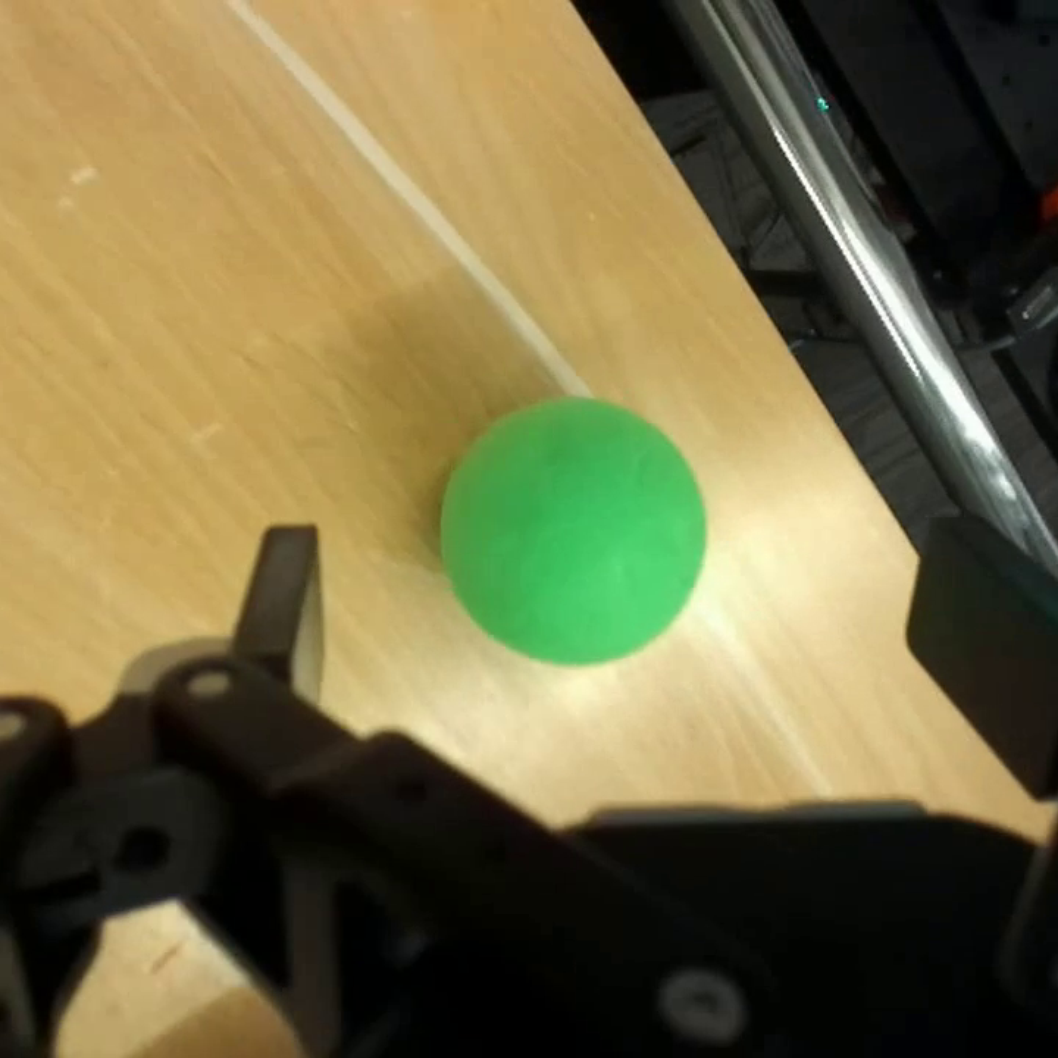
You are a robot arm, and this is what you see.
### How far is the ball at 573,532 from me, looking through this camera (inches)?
8.8 inches

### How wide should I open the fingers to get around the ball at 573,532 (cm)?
5.9 centimetres

